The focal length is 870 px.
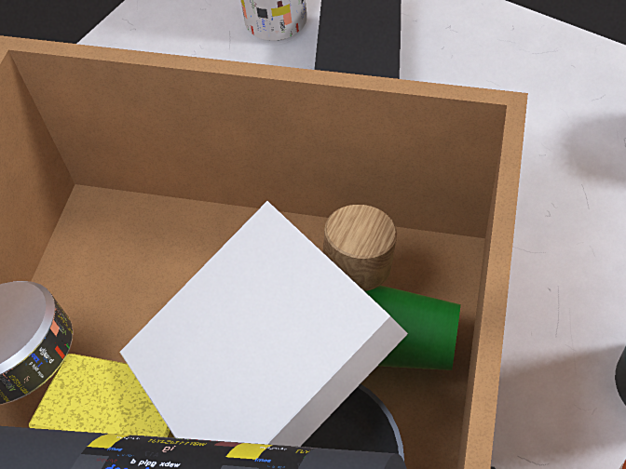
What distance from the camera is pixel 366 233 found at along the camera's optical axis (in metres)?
0.624

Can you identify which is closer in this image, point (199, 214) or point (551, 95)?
point (199, 214)

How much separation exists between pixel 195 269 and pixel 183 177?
81 millimetres

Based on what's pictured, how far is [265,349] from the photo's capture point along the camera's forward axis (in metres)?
0.522

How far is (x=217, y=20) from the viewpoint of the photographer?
0.916m

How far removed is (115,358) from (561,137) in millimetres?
441

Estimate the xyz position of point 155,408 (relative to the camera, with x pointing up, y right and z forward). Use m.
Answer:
(-0.112, -0.101, 0.563)

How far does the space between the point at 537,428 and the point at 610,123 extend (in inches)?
12.40

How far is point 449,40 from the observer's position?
2.873 ft

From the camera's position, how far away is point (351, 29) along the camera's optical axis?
830 mm

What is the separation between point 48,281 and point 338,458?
0.415 m

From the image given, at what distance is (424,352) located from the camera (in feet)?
2.056

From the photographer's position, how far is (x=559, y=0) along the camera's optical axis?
6.397 ft

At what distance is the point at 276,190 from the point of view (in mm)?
742

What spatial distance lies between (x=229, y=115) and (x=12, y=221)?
0.196 meters

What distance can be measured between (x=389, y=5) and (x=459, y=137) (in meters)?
0.261

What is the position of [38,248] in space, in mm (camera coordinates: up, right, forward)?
(-12, -234, 751)

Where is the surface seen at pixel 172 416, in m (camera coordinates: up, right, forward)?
(-0.111, -0.085, 0.532)

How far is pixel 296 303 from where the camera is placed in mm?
528
